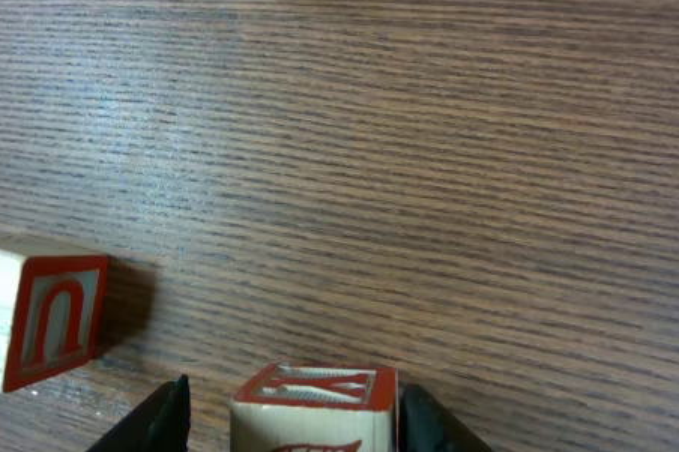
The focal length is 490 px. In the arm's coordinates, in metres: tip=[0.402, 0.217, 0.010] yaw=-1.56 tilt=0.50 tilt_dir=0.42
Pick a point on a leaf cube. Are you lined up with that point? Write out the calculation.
Leaf cube: at (314, 433)
Going straight down, the gripper lands at: (293, 407)
Error right in the image ≈ 0.007 m
Error up in the image ≈ 0.001 m
Image right, in the arm's axes = (cos(yaw), sin(yaw)) = (cos(-1.56), sin(-1.56)) = (0.011, -1.000)
Image up, in the arm's axes = (-sin(yaw), cos(yaw)) = (1.000, 0.011)
Move = error right × image right + error up × image up = 0.007 × (0.011, -1.000) + 0.001 × (1.000, 0.011) = (0.001, -0.007) m
New position = tip + move = (0.402, 0.217) + (0.001, -0.007) = (0.403, 0.210) m
Length of the move = √(0.001² + (-0.007)²) = 0.007 m
Lined up (within 0.02 m)? 0.007 < 0.02, so yes
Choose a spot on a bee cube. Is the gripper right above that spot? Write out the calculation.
Bee cube: at (3, 332)
Going straight down, the gripper lands at: (293, 407)
Error right in the image ≈ -0.060 m
Error up in the image ≈ 0.013 m
Image right, in the arm's axes = (cos(yaw), sin(yaw)) = (cos(-1.56), sin(-1.56)) = (0.011, -1.000)
Image up, in the arm's axes = (-sin(yaw), cos(yaw)) = (1.000, 0.011)
Move = error right × image right + error up × image up = -0.060 × (0.011, -1.000) + 0.013 × (1.000, 0.011) = (0.012, 0.060) m
New position = tip + move = (0.402, 0.217) + (0.012, 0.060) = (0.414, 0.277) m
Length of the move = √(0.012² + 0.060²) = 0.061 m
Lined up (within 0.02 m)? 0.061 ≥ 0.02, so no
